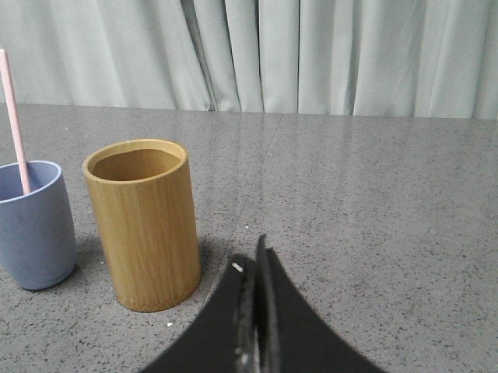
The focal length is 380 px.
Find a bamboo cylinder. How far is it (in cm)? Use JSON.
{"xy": [138, 186], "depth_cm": 27.8}
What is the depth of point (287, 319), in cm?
7.7
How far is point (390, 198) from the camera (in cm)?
48.2
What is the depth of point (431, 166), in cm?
55.4
